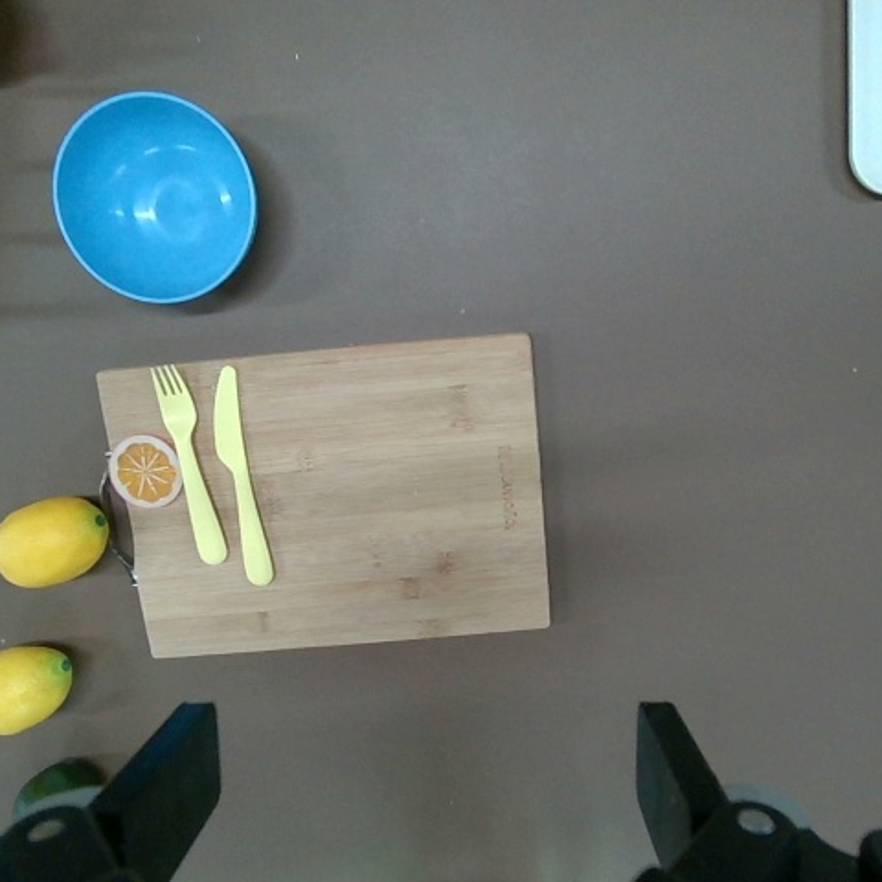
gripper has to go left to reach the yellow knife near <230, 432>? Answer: Yes
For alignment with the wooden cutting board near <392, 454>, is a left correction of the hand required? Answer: Yes
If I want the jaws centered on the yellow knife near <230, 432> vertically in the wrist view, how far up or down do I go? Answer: 0.041 m up
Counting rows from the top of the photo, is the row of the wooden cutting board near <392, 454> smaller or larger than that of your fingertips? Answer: Smaller
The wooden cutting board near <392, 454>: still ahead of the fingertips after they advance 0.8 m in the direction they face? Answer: No
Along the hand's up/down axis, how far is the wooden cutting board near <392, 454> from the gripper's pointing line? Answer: 0.024 m up
